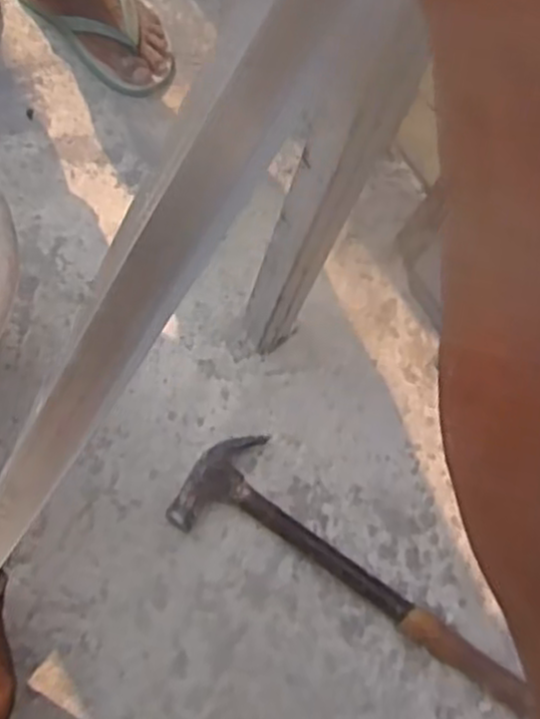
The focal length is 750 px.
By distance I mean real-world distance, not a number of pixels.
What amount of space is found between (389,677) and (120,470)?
0.287 m

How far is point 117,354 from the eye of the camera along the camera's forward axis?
1.148 ft

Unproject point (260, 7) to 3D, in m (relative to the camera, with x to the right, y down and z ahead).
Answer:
(-0.003, -0.112, 0.225)

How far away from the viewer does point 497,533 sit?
25.9 cm

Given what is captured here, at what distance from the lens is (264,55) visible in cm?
23.8

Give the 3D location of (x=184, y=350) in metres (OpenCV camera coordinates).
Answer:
(-0.090, -0.012, 0.772)

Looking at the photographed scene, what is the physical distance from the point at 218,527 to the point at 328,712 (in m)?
0.167

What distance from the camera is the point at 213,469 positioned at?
71.7 cm

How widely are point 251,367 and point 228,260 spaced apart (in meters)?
0.121

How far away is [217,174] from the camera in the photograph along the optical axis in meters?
0.281

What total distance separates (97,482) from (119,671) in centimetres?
15.3

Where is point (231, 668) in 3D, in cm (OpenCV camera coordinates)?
(-3.8, 25.2, 69.0)

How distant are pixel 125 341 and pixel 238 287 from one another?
0.475 m

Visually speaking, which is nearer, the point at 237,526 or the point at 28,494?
the point at 28,494

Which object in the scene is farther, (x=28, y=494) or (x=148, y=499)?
(x=148, y=499)

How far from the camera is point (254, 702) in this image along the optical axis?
68.5 centimetres

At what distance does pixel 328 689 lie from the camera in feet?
2.314

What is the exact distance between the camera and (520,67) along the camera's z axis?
7.40 inches

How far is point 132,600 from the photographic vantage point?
2.273 ft

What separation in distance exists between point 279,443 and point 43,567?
9.69 inches
